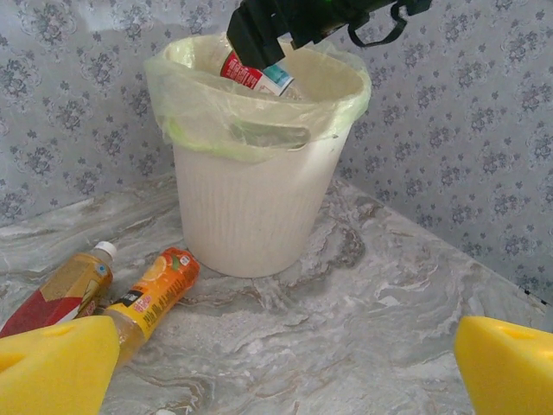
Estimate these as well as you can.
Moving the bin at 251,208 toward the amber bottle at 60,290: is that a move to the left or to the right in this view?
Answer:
Left
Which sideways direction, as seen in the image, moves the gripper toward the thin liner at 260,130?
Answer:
Left
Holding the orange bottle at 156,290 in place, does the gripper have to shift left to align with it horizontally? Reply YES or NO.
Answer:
YES
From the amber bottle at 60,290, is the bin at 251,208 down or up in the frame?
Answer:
Up
